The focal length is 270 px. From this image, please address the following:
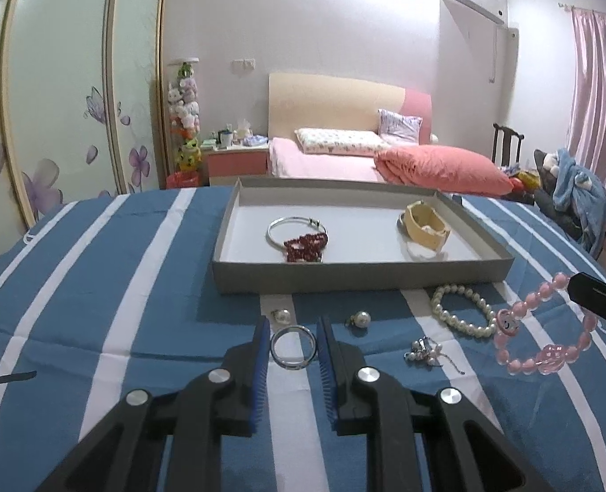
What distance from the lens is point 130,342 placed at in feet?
0.563

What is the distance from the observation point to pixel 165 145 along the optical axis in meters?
1.920

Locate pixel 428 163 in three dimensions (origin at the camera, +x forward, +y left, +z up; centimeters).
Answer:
(117.1, -60.3, 40.0)

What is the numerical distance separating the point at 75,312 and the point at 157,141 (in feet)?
6.784

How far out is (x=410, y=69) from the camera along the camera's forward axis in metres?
1.955

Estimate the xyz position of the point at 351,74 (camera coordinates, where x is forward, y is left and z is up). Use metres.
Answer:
(1.944, -0.416, 1.447)

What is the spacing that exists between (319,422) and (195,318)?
4.92 inches

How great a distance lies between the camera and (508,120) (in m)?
2.189

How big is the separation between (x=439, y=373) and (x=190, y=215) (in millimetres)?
343

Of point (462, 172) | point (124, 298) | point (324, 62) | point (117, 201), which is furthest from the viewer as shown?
point (324, 62)

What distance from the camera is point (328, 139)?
5.976ft

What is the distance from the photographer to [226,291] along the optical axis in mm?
227

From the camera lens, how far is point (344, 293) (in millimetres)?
240

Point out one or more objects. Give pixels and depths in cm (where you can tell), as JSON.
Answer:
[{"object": "silver ring", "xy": [294, 348]}, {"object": "cream watch", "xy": [426, 230], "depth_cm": 28.8}, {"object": "silver bangle", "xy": [291, 230]}, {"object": "white pearl bracelet", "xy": [464, 310]}, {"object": "grey tray", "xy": [362, 274], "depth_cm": 22.8}, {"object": "red bead bracelet", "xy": [306, 248]}]

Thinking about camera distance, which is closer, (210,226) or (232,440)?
(232,440)

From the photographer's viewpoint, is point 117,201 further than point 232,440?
Yes

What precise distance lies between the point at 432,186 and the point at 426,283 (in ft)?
3.622

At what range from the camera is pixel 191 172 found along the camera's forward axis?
74.97 inches
